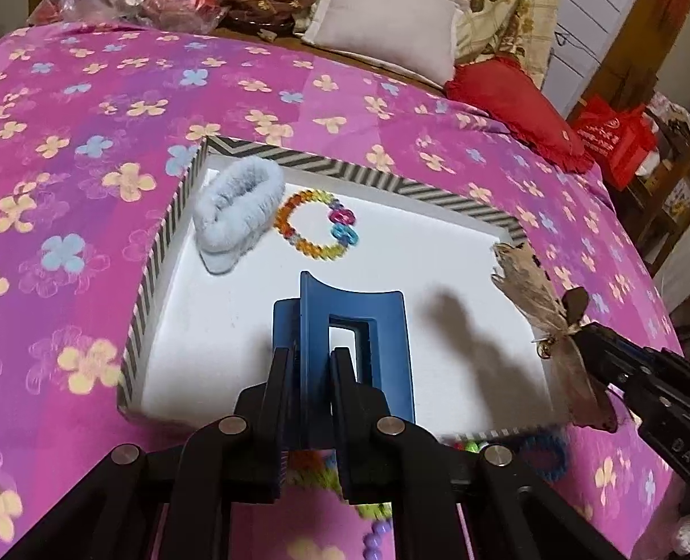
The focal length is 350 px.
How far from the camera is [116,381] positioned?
0.540ft

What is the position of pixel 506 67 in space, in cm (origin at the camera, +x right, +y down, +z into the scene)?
(46.8, -58.2, 77.0)

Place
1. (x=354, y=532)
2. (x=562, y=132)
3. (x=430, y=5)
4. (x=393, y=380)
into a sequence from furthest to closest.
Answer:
(x=430, y=5)
(x=562, y=132)
(x=354, y=532)
(x=393, y=380)

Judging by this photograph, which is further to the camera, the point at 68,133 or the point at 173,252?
the point at 68,133

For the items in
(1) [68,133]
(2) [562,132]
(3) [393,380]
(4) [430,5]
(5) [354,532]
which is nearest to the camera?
(3) [393,380]

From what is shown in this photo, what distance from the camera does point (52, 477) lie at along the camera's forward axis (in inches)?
4.56

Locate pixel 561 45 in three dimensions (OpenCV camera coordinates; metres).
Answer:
(0.802, -0.817, 0.864)

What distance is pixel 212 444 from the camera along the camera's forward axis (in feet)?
0.23

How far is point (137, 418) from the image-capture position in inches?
5.44

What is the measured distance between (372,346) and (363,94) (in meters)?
0.47

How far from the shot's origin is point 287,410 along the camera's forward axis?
9.4 centimetres

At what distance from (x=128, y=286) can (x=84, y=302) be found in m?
0.03

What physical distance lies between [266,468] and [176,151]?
287mm

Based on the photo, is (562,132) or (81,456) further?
(562,132)

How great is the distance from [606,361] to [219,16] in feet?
2.94

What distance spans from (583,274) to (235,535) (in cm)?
51.3

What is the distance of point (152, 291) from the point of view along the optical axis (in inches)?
7.09

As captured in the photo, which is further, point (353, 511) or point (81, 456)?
point (353, 511)

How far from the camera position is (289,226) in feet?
0.88

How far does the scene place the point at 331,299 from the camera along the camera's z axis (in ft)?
0.43

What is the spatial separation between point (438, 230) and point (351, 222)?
0.10 metres

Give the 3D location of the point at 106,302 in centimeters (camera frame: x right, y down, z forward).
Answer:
(-15.3, 1.6, 18.7)

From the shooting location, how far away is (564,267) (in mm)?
411
